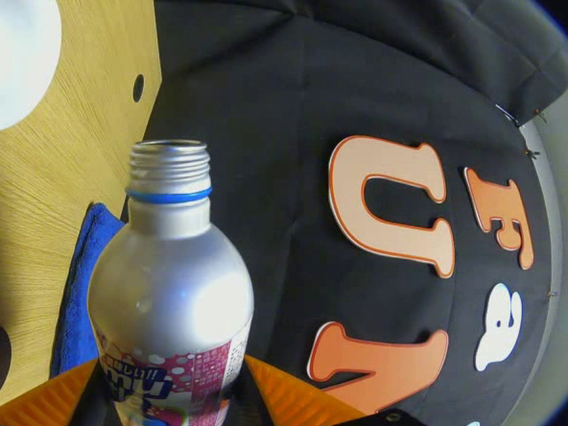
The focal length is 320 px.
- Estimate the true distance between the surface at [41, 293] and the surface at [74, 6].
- 33.2 centimeters
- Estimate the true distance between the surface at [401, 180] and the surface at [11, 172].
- 54.0 centimeters
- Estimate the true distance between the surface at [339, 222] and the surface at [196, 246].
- 37.2 centimeters
